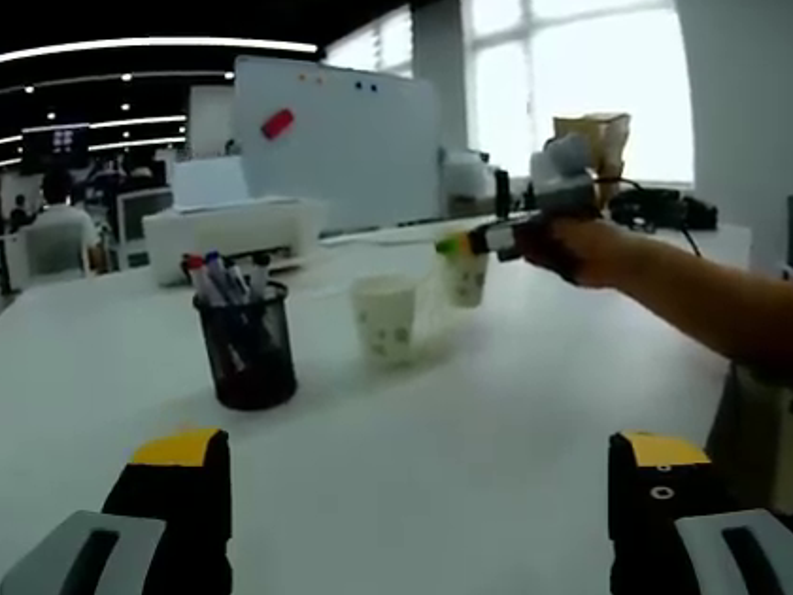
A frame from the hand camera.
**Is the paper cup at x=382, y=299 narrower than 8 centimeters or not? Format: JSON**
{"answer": true}

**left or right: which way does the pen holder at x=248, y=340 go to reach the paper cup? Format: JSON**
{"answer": "right"}

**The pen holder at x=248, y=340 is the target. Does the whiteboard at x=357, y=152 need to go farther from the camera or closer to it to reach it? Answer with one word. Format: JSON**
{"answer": "closer"}

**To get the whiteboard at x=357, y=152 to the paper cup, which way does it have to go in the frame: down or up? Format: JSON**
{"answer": "down"}

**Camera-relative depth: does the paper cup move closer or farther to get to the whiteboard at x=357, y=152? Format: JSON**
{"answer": "farther"}

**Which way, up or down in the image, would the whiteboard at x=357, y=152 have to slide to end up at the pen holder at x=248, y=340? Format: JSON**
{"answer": "down"}

